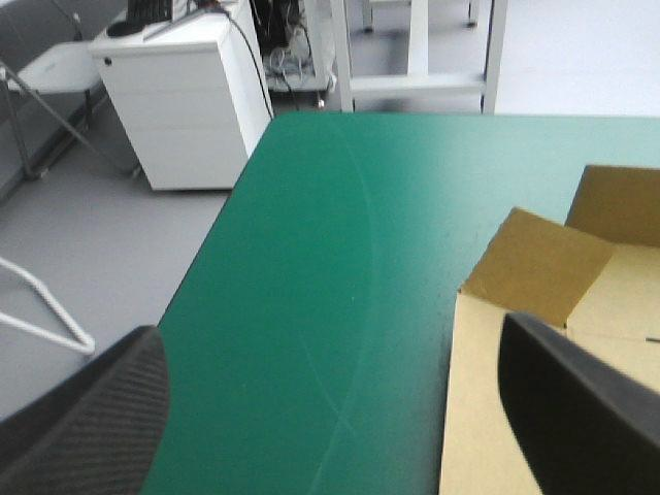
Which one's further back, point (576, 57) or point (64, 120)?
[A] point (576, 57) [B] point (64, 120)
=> [A] point (576, 57)
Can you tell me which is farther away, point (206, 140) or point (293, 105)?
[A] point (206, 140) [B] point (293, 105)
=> [B] point (293, 105)
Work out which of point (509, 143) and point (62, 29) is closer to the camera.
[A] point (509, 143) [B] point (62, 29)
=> [A] point (509, 143)
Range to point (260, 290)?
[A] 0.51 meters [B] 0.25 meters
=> [A] 0.51 meters
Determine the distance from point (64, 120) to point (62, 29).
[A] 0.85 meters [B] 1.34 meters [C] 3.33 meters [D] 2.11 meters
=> [A] 0.85 meters
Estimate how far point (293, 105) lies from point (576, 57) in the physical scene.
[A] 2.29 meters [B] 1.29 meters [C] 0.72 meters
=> [B] 1.29 meters
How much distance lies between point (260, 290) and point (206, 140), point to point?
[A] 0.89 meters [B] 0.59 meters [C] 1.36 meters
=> [C] 1.36 meters
